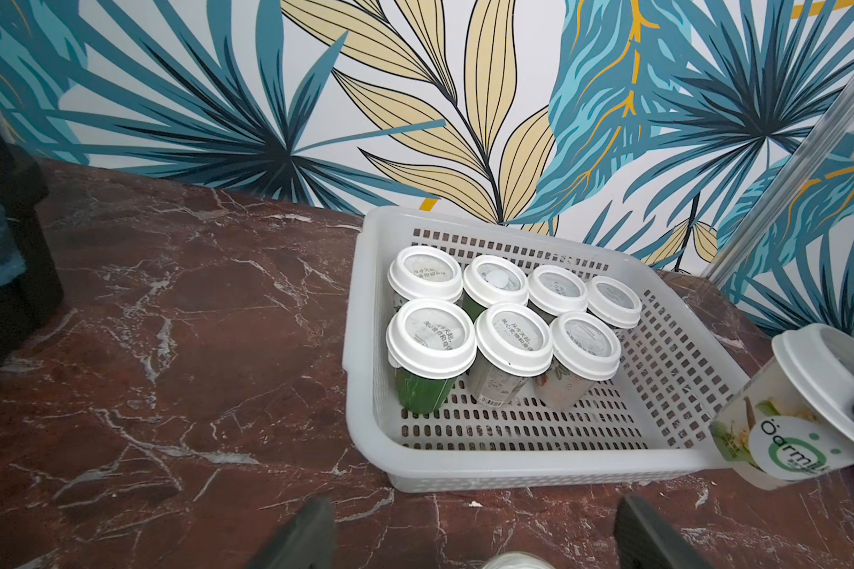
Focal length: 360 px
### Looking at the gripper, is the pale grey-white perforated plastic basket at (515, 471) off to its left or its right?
Right, that's it.

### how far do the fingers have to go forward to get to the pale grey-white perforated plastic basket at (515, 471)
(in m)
0.074 m from the fingertips.

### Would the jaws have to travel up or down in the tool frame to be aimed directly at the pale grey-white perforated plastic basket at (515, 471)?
It's down in the gripper's frame.

